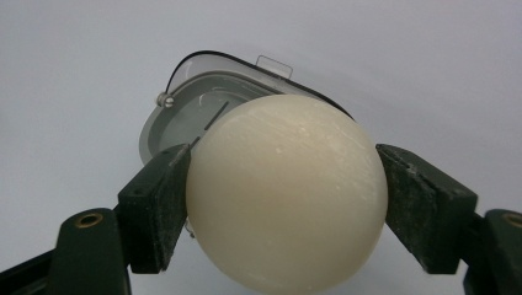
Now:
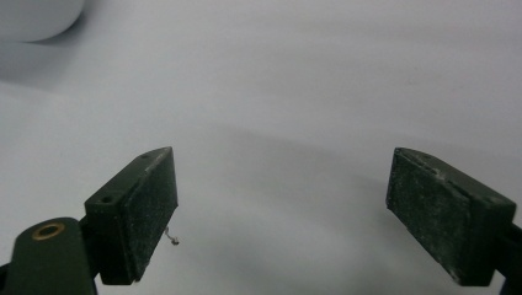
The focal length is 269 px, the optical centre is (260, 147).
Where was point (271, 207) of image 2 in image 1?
out of view
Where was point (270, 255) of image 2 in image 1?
out of view
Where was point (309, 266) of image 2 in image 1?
out of view
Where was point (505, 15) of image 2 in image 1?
out of view
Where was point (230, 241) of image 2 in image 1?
out of view
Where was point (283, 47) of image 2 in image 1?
out of view
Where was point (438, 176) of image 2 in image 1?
on the gripper
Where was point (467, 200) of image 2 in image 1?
on the gripper
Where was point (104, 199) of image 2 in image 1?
on the gripper
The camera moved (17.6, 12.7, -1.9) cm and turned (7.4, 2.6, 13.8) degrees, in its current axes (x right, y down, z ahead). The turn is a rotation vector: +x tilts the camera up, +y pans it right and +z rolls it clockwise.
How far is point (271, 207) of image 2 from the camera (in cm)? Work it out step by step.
Match in image 1: out of view, so can't triangulate
Depth ≈ 12.4 cm
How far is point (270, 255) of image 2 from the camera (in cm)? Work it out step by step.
Match in image 1: out of view, so can't triangulate
Depth ≈ 11.7 cm
